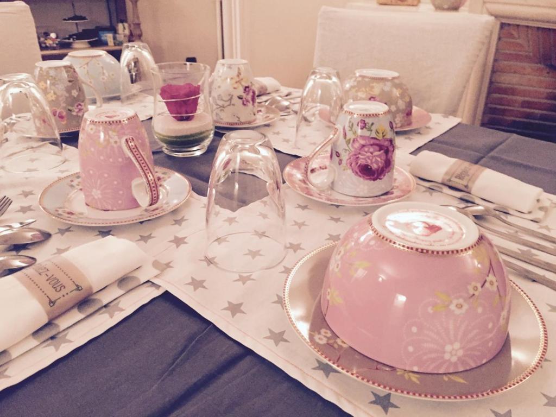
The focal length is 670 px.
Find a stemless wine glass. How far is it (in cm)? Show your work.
Position in the image: (245, 204)
Opposite edges: (245, 130), (245, 272)
Apparent size = 272 - 130 = 142 px
True size ~ 12.2 cm
Distance = focal length * true size / apparent size = 670 * 12.2 / 142 = 57.6 cm
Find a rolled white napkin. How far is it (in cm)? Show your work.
Position in the image: (476, 181)
Opposite edges: (413, 159), (536, 201)
Apparent size = sqrt((536 - 413)**2 + (201 - 159)**2) = 130 px
True size ~ 12.6 cm
Distance = focal length * true size / apparent size = 670 * 12.6 / 130 = 64.9 cm
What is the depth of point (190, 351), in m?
0.459
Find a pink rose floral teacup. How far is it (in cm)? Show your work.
Position in the image: (115, 160)
Opposite edges: (103, 108), (128, 208)
Apparent size = sqrt((128 - 103)**2 + (208 - 108)**2) = 103 px
True size ~ 8.9 cm
Distance = focal length * true size / apparent size = 670 * 8.9 / 103 = 57.9 cm
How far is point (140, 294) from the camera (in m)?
0.503
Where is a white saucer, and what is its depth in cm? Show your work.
Position in the image: (403, 381)
Opposite edges: (285, 313), (535, 370)
Apparent size = sqrt((535 - 285)**2 + (370 - 313)**2) = 256 px
True size ~ 16.5 cm
Distance = focal length * true size / apparent size = 670 * 16.5 / 256 = 43.2 cm
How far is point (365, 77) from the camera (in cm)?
79.7
